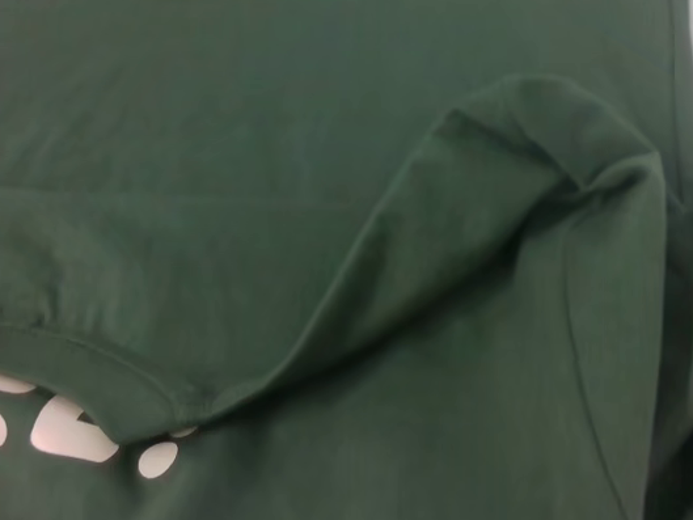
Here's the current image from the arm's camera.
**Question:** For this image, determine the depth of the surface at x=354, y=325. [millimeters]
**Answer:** 241 mm

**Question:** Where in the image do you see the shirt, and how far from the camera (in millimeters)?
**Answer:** x=313, y=100, 350 mm

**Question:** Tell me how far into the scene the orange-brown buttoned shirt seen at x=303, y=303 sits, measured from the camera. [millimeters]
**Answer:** orange-brown buttoned shirt not visible

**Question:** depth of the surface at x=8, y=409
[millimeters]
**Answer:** 265 mm

